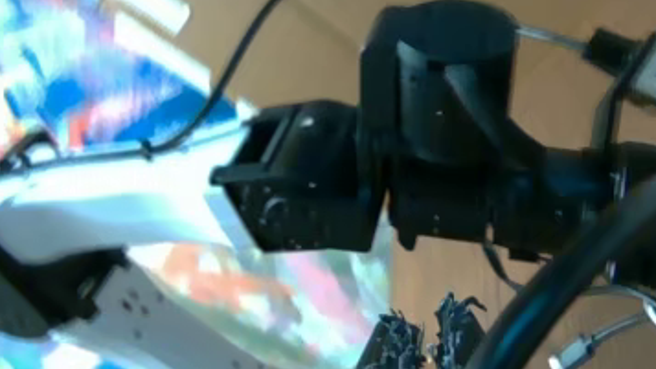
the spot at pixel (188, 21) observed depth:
988mm
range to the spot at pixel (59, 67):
1063mm
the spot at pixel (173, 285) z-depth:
1300mm
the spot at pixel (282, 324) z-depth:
1317mm
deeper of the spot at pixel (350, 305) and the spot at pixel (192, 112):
The spot at pixel (350, 305)
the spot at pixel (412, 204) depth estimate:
297mm
